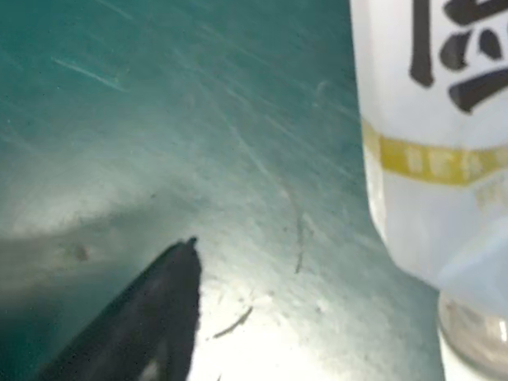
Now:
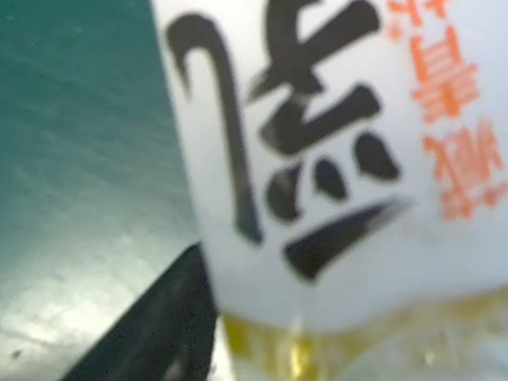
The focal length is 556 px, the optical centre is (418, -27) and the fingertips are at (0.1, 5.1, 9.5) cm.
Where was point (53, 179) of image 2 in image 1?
[202, 61]
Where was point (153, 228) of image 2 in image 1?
[277, 112]
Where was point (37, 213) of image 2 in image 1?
[186, 86]
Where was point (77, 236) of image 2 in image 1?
[216, 109]
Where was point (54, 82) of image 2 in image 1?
out of view
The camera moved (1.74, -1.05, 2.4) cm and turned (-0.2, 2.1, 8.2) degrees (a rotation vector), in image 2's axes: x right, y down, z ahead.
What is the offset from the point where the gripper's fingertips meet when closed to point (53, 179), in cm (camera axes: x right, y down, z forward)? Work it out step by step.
Same point in image 1: (202, 61)
Lens distortion: small
Corrected for the turn = (202, 61) rotated by (0.2, -2.1, -8.2) degrees = (193, 92)
Parallax in x = 193 - 53 = 140 px
Pixels from centre = 193 - 418 = -225 px
Depth = (focal length · move right - pixels from centre · move ahead) / parallax = (556 · 1.74 - (-225) · 2.4) / 140 = (967.44 - (-540)) / 140 = 1507.44 / 140 = 10.8 cm
Right of the camera ≈ -7.1 cm
Down from the camera ≈ 3.7 cm
From the fingertips = (right, down, depth) - fingertips = (-7.1, 3.7, 10.8) - (0.1, 5.1, 9.5) = (-7.2, -1.4, 1.3) cm
Between the fingers? no
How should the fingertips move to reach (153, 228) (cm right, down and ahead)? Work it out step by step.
Same point in image 1: (277, 112)
Lens distortion: small
Corrected for the turn = (277, 112) rotated by (0.2, -2.1, -8.2) degrees = (277, 132)
Parallax in x = 277 - 153 = 124 px
Pixels from centre = 277 - 418 = -141 px
Depth = (focal length · move right - pixels from centre · move ahead) / parallax = (556 · 1.74 - (-141) · 2.4) / 124 = (967.44 - (-338.4)) / 124 = 1305.84 / 124 = 10.5 cm
Right of the camera ≈ -5.0 cm
Down from the camera ≈ 4.5 cm
From the fingertips = (right, down, depth) - fingertips = (-5.0, 4.5, 10.5) - (0.1, 5.1, 9.5) = (-5.1, -0.6, 1.0) cm
Between the fingers? no
